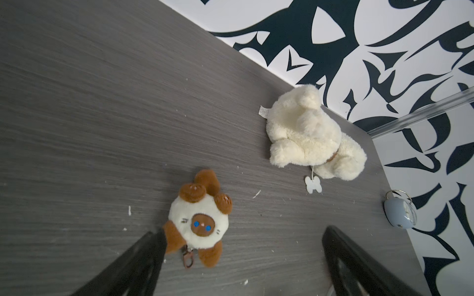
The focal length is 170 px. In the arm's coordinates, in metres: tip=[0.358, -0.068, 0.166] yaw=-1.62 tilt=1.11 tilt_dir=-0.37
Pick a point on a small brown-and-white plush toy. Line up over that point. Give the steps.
Small brown-and-white plush toy: pixel (199, 223)
Spot straight below the gripper: (184, 241)
Error right in the image: about 0.011 m
Error up in the image: about 0.017 m
Image right, in the arm's axes = (cos(yaw), sin(yaw)) = (cos(-1.62), sin(-1.62)) = (-0.049, -0.999)
Image up, in the arm's axes = (-sin(yaw), cos(yaw)) = (0.999, -0.049)
Move = error right * image right + error up * image up = 0.011 * (-0.049, -0.999) + 0.017 * (0.999, -0.049) = (0.016, -0.012) m
New position = tip + move = (0.358, -0.068) + (0.016, -0.012) = (0.374, -0.080) m
Length of the move = sqrt(0.016^2 + (-0.012)^2) = 0.02000 m
Lined up before moving (within 0.02 m)? 0.02000 >= 0.02, so no
